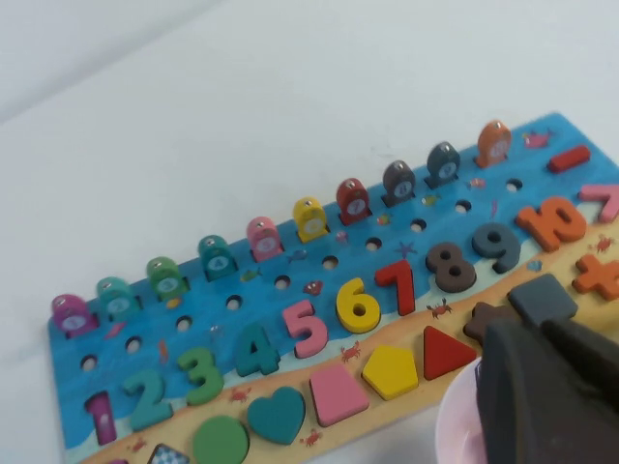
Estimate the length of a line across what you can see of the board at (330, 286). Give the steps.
Real size: about 17.2 cm
Edges: (297, 203), (385, 423)
Apparent size = sqrt((385 - 297)^2 + (423 - 203)^2) = 237 px
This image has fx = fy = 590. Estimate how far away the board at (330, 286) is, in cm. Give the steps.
Depth = focal length * real size / apparent size = 590 * 17.2 / 237 = 42.8 cm
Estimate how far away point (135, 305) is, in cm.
43.7
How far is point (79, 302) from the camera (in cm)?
41.7
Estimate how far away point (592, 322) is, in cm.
39.1
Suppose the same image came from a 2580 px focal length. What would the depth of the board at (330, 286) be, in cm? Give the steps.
Depth = focal length * real size / apparent size = 2580 * 17.2 / 237 = 187.2 cm
